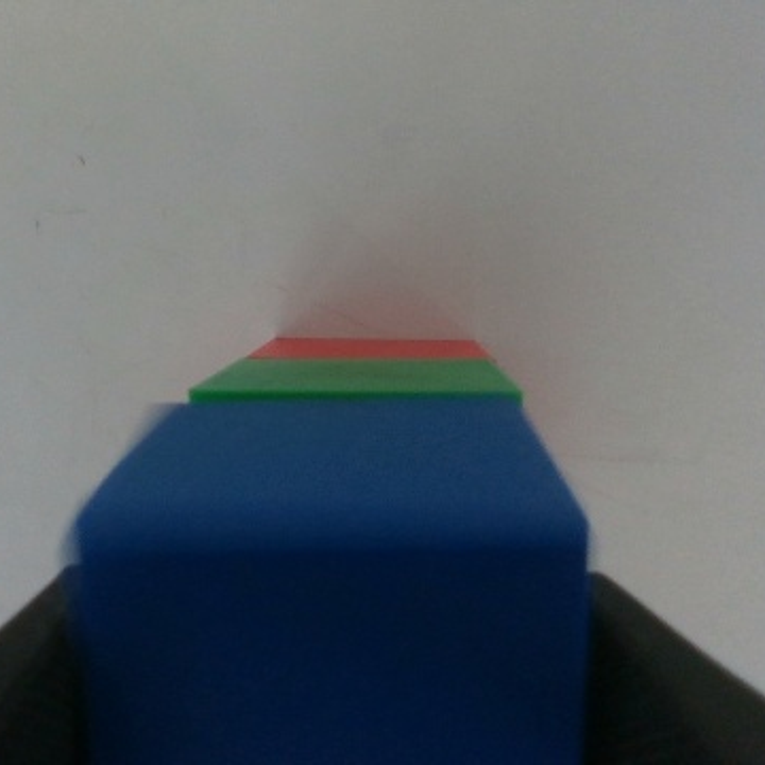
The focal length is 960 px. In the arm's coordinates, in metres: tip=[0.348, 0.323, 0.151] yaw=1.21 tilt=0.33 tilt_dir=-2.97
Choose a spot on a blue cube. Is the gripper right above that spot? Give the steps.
Blue cube: pixel (328, 593)
Going straight down, the gripper lands at: (332, 636)
Error right in the image: about 0.001 m
Error up in the image: about 0.011 m
Image right, in the arm's axes = (cos(yaw), sin(yaw)) = (cos(1.21), sin(1.21)) = (0.353, 0.936)
Image up, in the arm's axes = (-sin(yaw), cos(yaw)) = (-0.936, 0.353)
Move = error right * image right + error up * image up = 0.001 * (0.353, 0.936) + 0.011 * (-0.936, 0.353) = (-0.010, 0.005) m
Target = tip + move = (0.348, 0.323) + (-0.010, 0.005) = (0.338, 0.328) m
Distance to move = sqrt((-0.010)^2 + 0.005^2) = 0.011 m
Lined up (within 0.02 m)? 0.011 < 0.02, so yes
